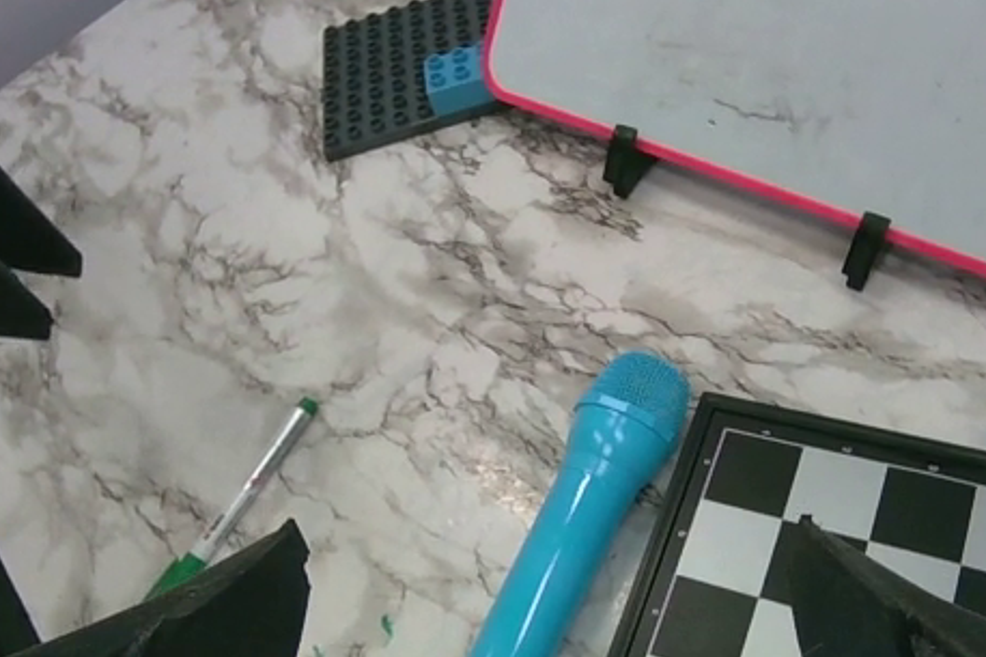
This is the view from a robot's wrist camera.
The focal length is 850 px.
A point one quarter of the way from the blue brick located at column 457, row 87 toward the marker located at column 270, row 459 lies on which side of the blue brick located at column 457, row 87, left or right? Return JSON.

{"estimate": "left"}

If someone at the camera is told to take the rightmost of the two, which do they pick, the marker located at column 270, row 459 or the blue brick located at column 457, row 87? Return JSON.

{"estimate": "the blue brick"}

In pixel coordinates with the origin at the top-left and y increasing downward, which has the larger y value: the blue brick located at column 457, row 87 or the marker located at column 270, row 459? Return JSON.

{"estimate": "the marker"}

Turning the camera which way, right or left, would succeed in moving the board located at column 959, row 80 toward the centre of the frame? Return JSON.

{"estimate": "right"}

